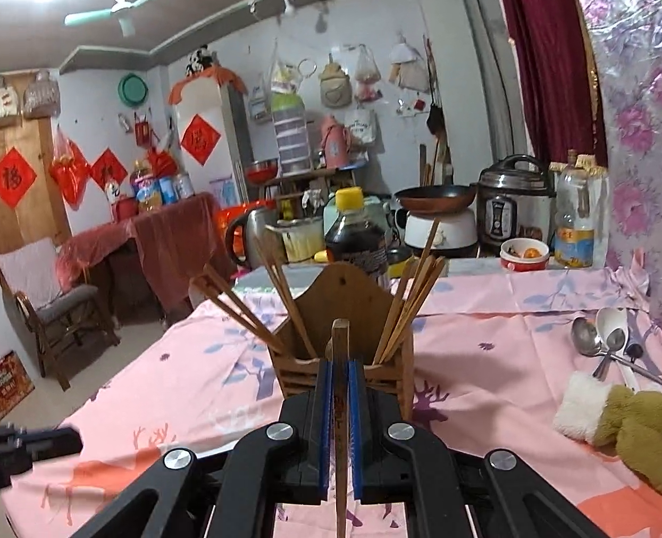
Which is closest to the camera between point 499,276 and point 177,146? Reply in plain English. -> Comparing point 499,276 and point 177,146, the smaller distance from the camera belongs to point 499,276.
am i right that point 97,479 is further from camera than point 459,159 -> no
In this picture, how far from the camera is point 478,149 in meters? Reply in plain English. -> The distance between the lens and point 478,149 is 2.02 m.
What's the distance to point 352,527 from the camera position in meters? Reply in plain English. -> By my estimate, point 352,527 is 0.23 m from the camera.
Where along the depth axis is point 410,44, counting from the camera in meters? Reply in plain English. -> The distance between the lens and point 410,44 is 1.99 m.
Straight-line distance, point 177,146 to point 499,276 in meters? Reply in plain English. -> The vector from point 177,146 to point 499,276 has a length of 3.10 m.
